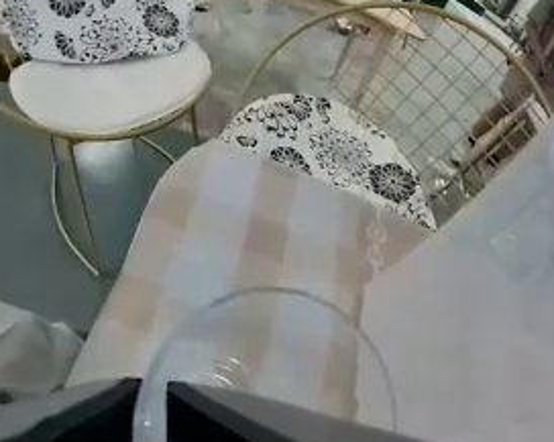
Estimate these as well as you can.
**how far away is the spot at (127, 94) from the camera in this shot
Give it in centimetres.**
49.9 centimetres

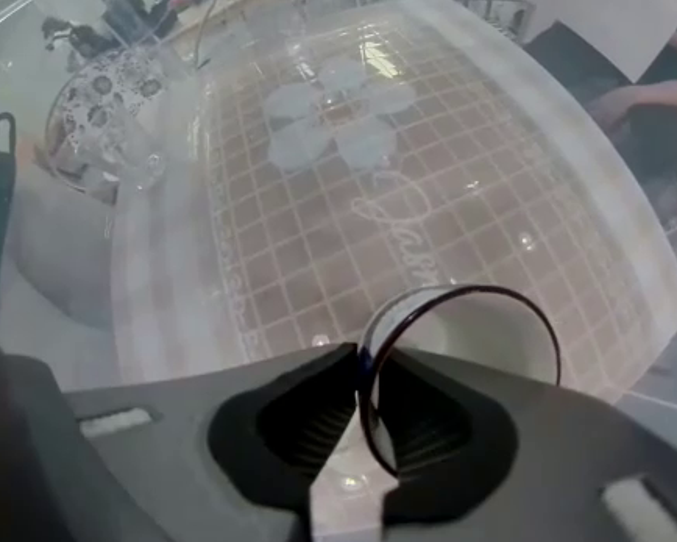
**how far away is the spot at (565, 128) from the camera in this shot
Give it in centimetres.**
16.8 centimetres

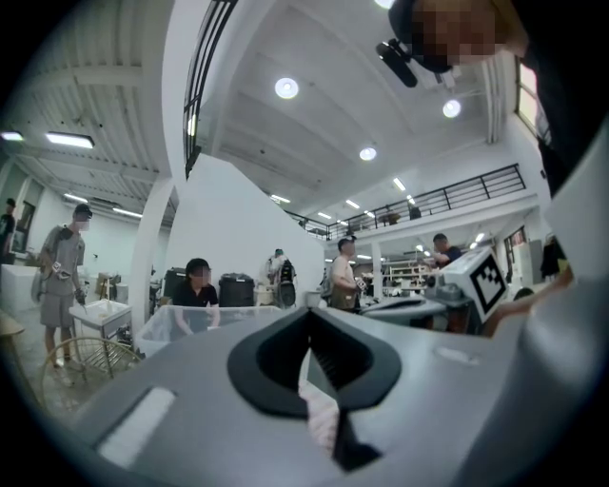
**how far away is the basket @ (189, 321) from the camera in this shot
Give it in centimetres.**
51.5 centimetres

